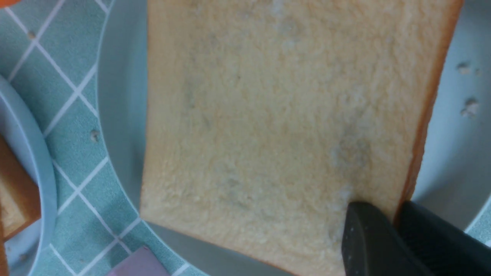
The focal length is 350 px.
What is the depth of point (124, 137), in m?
0.195
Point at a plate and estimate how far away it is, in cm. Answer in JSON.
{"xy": [29, 238], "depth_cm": 23.8}
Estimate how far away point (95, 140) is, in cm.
21.6
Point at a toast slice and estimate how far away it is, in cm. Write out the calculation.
Location: (294, 81)
Edge pixels: (147, 128), (424, 139)
Size in the image = sqrt((424 - 147)^2 + (139 - 128)^2) = 277 px
Actual size: about 9.9 cm
Depth = focal length * actual size / size in the image = 350 * 9.9 / 277 = 12.5 cm
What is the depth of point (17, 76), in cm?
22.5
